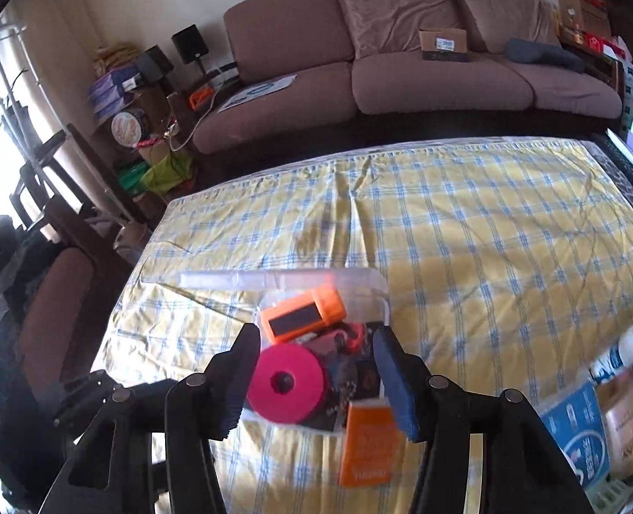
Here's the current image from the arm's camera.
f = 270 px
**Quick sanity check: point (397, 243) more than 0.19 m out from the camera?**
yes

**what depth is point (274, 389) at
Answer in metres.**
0.161 m

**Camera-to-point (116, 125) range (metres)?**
1.079 m

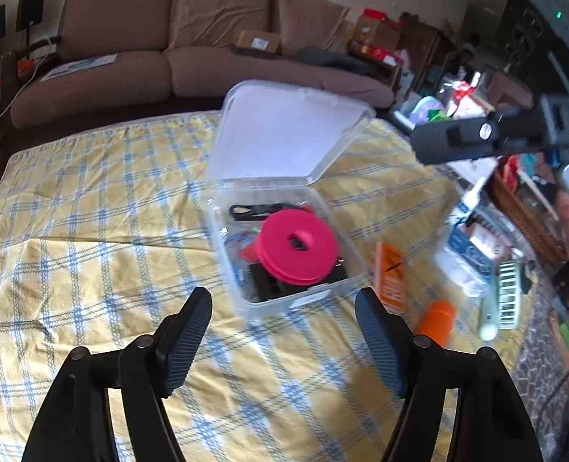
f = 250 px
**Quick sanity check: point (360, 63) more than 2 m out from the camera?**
no

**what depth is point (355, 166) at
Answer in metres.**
0.347 m

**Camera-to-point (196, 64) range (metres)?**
0.689 m

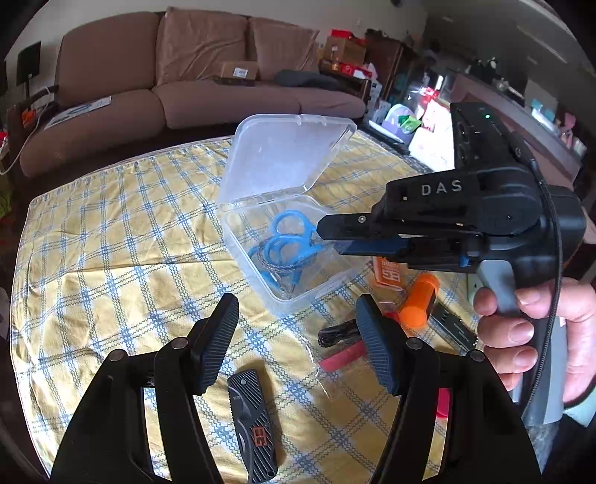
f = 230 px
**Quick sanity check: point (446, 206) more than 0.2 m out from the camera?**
no

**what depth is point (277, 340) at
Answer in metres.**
0.156 m

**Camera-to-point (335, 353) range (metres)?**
0.157 m

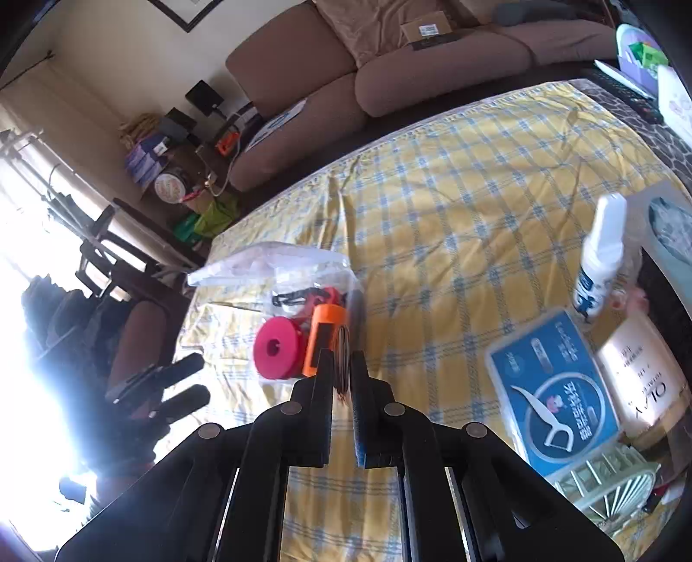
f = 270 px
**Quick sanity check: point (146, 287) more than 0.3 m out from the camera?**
yes

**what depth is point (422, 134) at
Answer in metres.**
0.317 m

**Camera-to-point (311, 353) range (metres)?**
0.192 m

